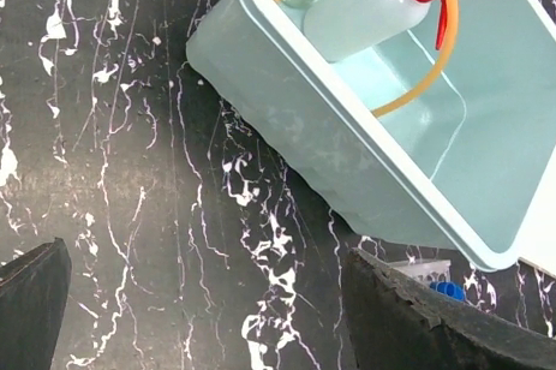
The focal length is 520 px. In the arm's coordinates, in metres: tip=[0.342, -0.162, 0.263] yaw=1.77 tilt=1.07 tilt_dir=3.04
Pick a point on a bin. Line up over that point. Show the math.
Bin: pixel (382, 201)
Spot straight below the gripper: (43, 254)
Gap right in the picture: about 0.231 m
Gap up in the picture: about 0.040 m
Picture right, in the arm's axes = (cos(yaw), sin(yaw)) = (cos(1.77), sin(1.77)) = (-0.198, 0.980)
Picture up, in the arm's axes = (-sin(yaw), cos(yaw)) = (-0.980, -0.198)
Move = gap right * picture right + gap up * picture up = 0.231 * (-0.198, 0.980) + 0.040 * (-0.980, -0.198) = (-0.085, 0.218) m
Goal = tip + move = (0.342, -0.162) + (-0.085, 0.218) = (0.257, 0.056) m
Distance to move = sqrt((-0.085)^2 + 0.218^2) = 0.234 m
Lined up before moving (within 0.02 m)? 0.234 >= 0.02, so no
